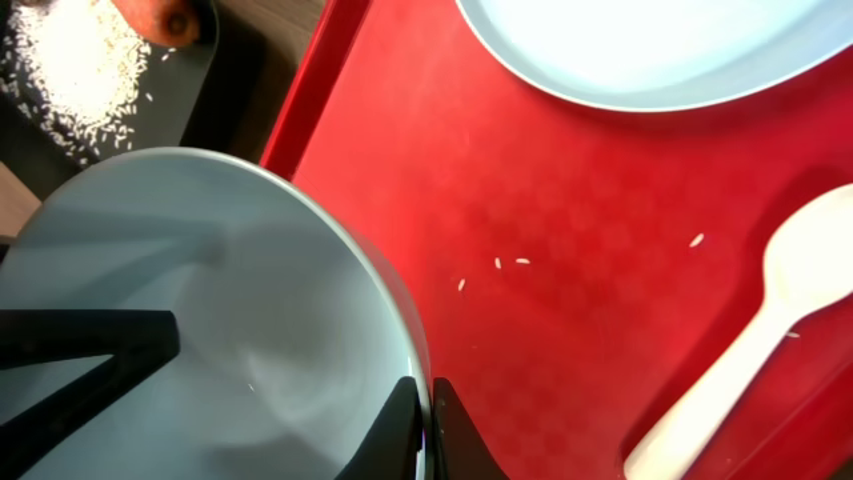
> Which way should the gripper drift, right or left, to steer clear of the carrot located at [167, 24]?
right
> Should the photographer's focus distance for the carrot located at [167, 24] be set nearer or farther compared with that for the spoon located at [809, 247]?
farther
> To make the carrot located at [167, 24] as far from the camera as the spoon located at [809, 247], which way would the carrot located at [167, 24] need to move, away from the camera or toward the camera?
toward the camera
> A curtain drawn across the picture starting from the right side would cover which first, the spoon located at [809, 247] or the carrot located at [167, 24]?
the spoon
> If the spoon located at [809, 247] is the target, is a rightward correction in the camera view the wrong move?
no
